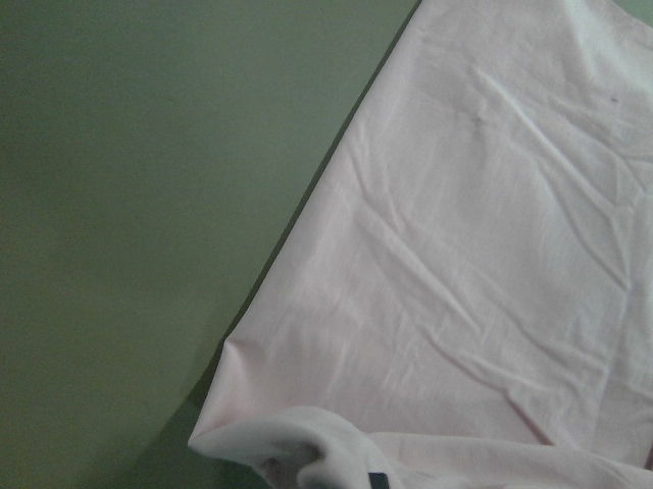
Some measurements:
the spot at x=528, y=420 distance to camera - 12 inches
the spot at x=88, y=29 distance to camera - 11 inches
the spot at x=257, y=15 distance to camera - 12 inches
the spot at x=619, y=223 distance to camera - 14 inches
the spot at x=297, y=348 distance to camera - 11 inches
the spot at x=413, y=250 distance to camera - 12 inches
